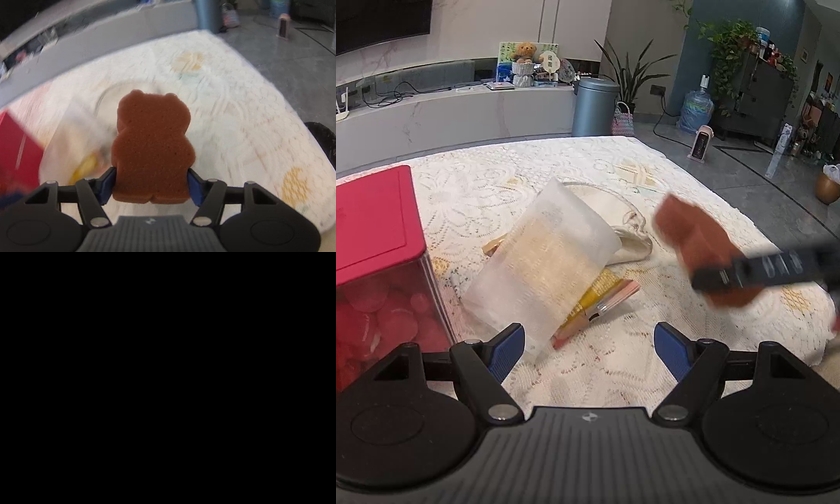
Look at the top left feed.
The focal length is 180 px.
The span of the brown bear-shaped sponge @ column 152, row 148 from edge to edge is 58 mm.
